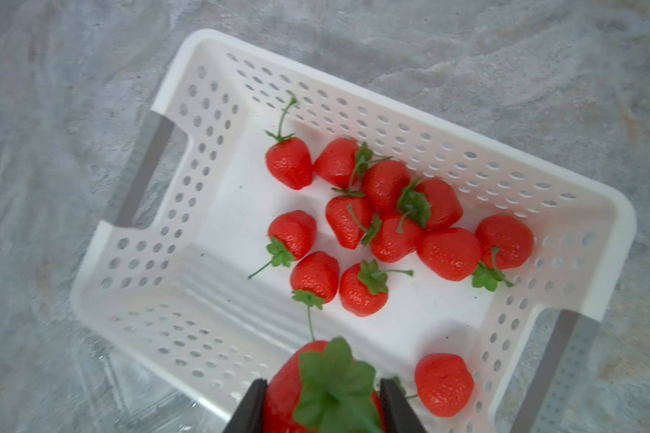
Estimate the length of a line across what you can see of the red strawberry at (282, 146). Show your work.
Physical size ≈ 3.0 cm
Opposite edges: (268, 150), (303, 141)
Size in pixels = √((303 − 268)² + (150 − 141)²) = 36 px
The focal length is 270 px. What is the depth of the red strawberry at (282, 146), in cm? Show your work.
Distance from the camera = focal length × physical size / size in pixels = 270 × 3.0 / 36 = 22.5 cm
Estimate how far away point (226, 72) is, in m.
0.223
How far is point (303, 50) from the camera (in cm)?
27.1
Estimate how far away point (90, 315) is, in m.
0.186
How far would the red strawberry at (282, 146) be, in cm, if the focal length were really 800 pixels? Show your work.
Distance from the camera = focal length × physical size / size in pixels = 800 × 3.0 / 36 = 66.7 cm
